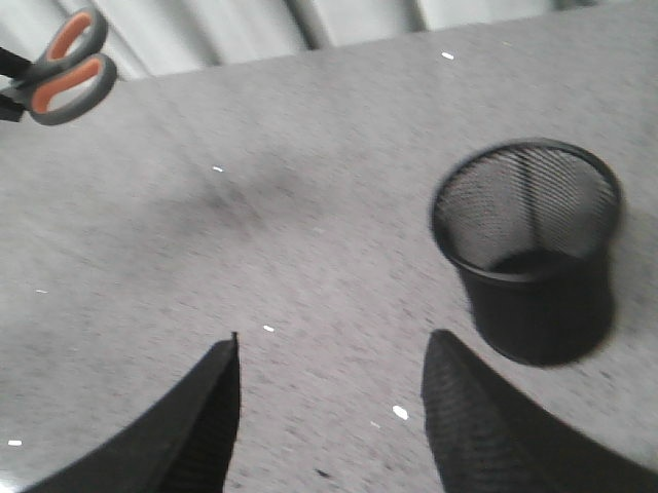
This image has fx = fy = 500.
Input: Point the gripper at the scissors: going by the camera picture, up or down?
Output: up
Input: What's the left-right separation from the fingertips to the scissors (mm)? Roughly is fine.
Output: left by 170 millimetres
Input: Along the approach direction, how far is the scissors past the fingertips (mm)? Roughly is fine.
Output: 239 millimetres
